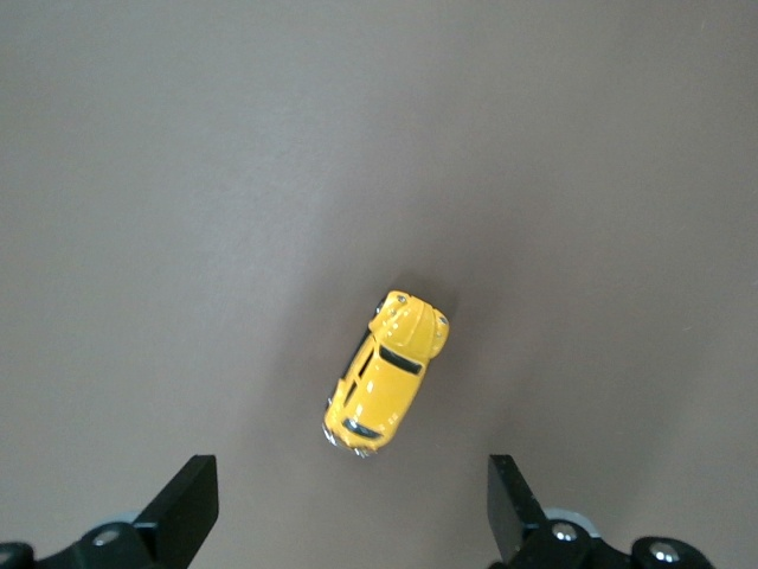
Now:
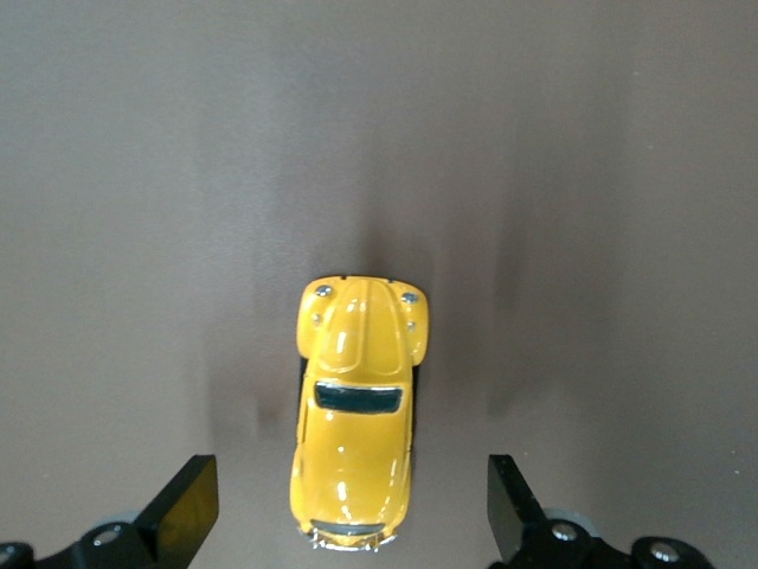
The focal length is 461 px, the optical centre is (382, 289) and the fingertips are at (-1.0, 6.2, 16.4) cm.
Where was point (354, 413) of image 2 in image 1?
[396, 367]
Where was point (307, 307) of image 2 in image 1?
[388, 304]
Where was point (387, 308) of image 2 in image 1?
[430, 322]
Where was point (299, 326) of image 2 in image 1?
[380, 312]
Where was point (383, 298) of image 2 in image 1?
[429, 315]
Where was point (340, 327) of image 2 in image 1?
[403, 321]
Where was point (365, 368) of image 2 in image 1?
[408, 347]
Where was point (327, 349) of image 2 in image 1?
[392, 329]
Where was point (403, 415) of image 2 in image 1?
[418, 379]
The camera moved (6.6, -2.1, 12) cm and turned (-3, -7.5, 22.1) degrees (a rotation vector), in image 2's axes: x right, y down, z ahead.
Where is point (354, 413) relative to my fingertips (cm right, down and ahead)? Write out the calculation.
Match in image 1: (396, 367)
Lens distortion: small
Corrected for the turn = (396, 367) rotated by (3, 7.5, -22.1) degrees = (479, 321)
Disparity in x = 479 - 354 = 125 px
Pixels from centre = 479 - 382 = 97 px
Depth = (focal length * move right - pixels from centre * move ahead) / disparity = (461 * 6.6 - 97 * 12) / 125 = (3042.6 - 1164) / 125 = 1878.6 / 125 = 15.0 cm
Right of the camera = (x - centre x) * depth / focal length = (354 - 382) * 15.0 / 461 = -0.9 cm
Down from the camera = (y - centre y) * depth / focal length = (413 - 289) * 15.0 / 461 = 4.0 cm
Offset = (right, down, depth) - fingertips = (-0.9, 4.0, 15.0) - (-1.0, 6.2, 16.4) = (0.1, -2.2, -1.4) cm
Between the fingers? no
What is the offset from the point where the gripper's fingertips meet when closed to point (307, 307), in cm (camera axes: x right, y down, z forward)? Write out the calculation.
Match in image 1: (388, 304)
Lens distortion: small
Corrected for the turn = (388, 304) rotated by (3, 7.5, -22.1) degrees = (448, 265)
Disparity in x = 448 - 307 = 141 px
Pixels from centre = 448 - 382 = 66 px
Depth = (focal length * move right - pixels from centre * move ahead) / disparity = (461 * 6.6 - 66 * 12) / 141 = (3042.6 - 792) / 141 = 2250.6 / 141 = 16.0 cm
Right of the camera = (x - centre x) * depth / focal length = (307 - 382) * 16.0 / 461 = -2.6 cm
Down from the camera = (y - centre y) * depth / focal length = (307 - 289) * 16.0 / 461 = 0.6 cm
Offset = (right, down, depth) - fingertips = (-2.6, 0.6, 16.0) - (-1.0, 6.2, 16.4) = (-1.6, -5.6, -0.4) cm
Between the fingers? no
